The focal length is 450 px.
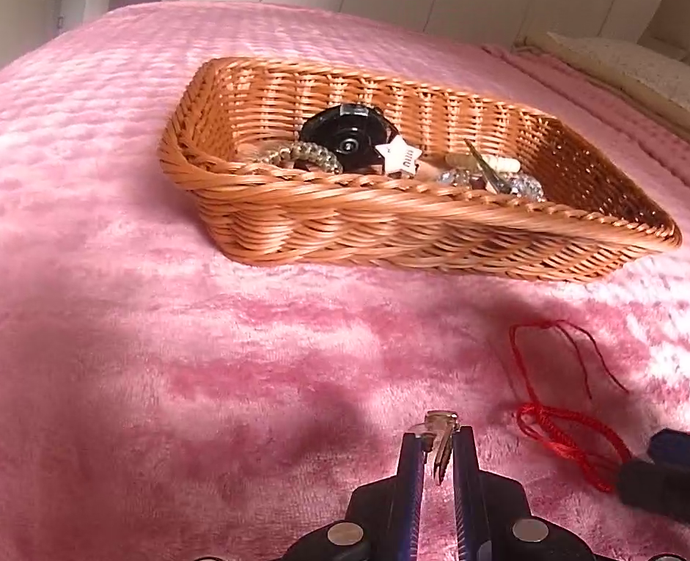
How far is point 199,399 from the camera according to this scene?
14.7 centimetres

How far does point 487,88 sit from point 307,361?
66.1 centimetres

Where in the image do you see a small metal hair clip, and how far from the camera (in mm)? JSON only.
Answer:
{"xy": [440, 435], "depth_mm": 116}

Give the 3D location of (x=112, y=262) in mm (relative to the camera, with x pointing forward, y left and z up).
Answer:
(192, 110, 11)

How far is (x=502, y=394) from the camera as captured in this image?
0.17 meters

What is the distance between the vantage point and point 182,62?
470 mm

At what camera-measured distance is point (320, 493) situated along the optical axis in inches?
5.04

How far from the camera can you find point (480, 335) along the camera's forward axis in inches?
7.91

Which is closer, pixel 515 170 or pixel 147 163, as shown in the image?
pixel 147 163

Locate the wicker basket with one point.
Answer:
(410,222)

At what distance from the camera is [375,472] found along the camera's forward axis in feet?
0.45

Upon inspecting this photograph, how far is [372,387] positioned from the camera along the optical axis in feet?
0.54

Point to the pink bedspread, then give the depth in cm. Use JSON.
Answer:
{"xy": [72, 361], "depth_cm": 14.6}

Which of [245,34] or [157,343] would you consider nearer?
[157,343]

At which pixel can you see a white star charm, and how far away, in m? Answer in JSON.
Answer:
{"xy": [399, 155], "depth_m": 0.220}

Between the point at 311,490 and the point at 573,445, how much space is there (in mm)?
105

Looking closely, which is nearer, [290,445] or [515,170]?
[290,445]

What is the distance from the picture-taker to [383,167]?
217 millimetres

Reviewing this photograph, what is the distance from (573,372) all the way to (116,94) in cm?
43.4

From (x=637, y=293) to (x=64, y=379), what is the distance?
331 mm

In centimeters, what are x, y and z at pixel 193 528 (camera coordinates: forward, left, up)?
(11.1, 4.7, -6.8)
